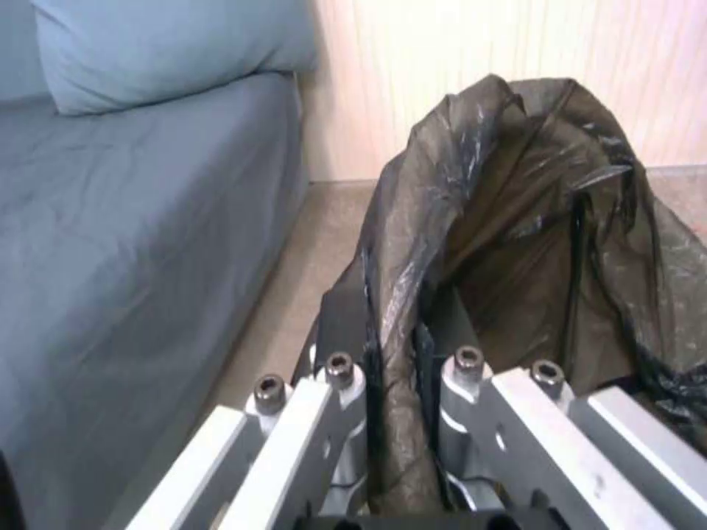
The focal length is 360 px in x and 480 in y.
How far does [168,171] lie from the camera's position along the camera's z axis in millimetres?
588

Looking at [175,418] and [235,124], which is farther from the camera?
[235,124]

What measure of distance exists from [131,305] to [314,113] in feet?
2.157

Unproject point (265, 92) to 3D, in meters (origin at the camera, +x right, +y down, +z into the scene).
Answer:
(-0.187, -0.282, 0.768)

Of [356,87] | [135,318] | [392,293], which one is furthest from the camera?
[356,87]

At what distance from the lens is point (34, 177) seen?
63.7cm

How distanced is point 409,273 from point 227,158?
23.36 inches

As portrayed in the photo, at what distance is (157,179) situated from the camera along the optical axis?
0.574 m

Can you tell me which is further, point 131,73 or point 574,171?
point 131,73

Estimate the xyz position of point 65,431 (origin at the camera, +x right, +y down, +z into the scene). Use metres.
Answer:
(-0.306, 0.131, 0.380)

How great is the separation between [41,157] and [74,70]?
197 millimetres

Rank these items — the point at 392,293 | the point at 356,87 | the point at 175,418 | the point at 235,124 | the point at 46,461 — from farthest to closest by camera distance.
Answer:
the point at 356,87 → the point at 235,124 → the point at 175,418 → the point at 46,461 → the point at 392,293

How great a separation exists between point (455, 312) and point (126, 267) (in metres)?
0.474

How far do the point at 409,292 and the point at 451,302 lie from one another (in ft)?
0.057

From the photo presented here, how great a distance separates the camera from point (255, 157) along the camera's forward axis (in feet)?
2.319

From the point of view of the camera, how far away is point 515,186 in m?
0.165

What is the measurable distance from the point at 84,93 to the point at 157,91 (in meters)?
0.187

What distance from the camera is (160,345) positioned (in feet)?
1.622

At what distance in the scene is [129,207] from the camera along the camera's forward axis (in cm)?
52.7

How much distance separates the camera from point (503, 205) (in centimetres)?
16.7

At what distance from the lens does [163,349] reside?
50.0 cm

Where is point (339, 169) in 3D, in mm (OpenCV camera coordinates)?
(-41, -217, 1061)

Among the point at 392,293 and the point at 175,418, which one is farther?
the point at 175,418
